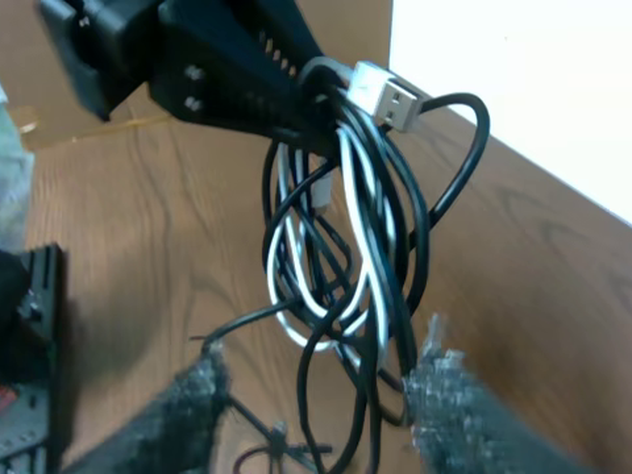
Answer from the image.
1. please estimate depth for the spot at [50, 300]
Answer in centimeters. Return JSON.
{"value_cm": 50.5}
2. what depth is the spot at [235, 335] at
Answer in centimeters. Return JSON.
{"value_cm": 48.7}
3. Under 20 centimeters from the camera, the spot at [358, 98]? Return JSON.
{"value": true}
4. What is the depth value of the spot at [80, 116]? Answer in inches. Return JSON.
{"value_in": 33.1}
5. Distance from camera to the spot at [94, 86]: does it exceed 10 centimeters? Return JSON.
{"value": true}
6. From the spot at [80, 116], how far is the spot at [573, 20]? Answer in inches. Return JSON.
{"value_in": 34.0}
